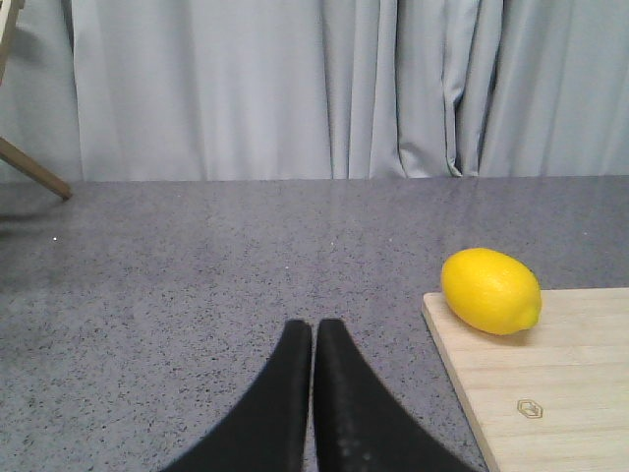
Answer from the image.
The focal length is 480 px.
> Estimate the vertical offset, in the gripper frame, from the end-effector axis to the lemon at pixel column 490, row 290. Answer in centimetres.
down by 12.0
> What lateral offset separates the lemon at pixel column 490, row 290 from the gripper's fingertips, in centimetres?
right by 14.4
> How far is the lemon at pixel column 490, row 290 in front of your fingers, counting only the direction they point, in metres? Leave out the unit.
0.245
